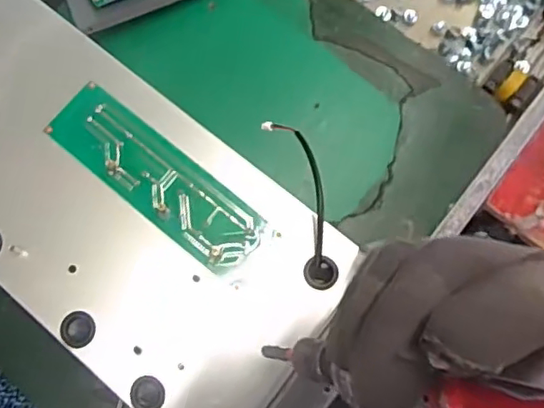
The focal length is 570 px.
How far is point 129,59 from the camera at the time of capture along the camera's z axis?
646 mm

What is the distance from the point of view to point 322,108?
0.690m

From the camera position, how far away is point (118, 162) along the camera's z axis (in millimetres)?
454

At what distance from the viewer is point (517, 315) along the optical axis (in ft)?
0.498

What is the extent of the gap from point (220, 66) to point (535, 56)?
0.438 m

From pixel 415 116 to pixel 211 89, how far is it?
0.801 ft

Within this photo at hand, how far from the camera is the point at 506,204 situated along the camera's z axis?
702 mm

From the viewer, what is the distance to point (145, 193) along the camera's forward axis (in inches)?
17.83

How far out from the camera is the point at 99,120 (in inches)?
18.11

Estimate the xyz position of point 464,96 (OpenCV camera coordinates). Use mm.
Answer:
(224, -132, 708)

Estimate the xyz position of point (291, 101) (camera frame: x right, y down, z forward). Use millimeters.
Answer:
(20, -125, 687)

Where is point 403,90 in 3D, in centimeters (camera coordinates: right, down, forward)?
(15.3, -13.9, 70.1)

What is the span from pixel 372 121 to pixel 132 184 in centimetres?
34.2

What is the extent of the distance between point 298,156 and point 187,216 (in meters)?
0.259

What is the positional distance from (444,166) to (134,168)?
383 millimetres

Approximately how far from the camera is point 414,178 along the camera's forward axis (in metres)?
0.682

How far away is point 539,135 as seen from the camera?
720mm
